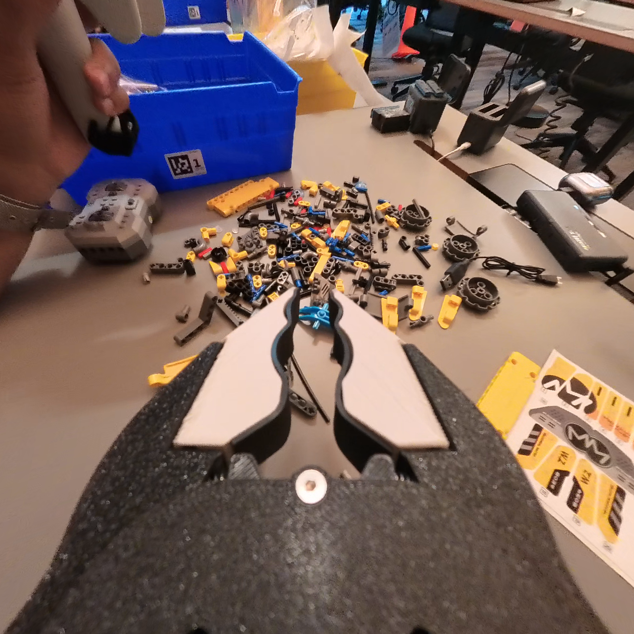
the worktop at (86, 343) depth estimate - 21.9 centimeters
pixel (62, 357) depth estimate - 21.1 centimeters
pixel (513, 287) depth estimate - 28.2 centimeters
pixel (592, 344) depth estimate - 24.7 centimeters
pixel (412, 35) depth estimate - 204.0 centimeters
